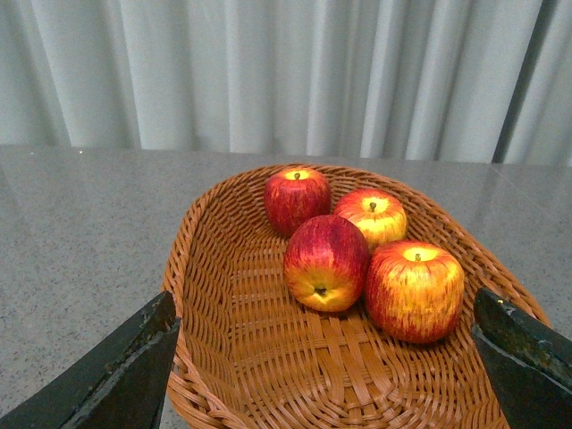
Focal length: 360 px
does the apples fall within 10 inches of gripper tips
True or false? True
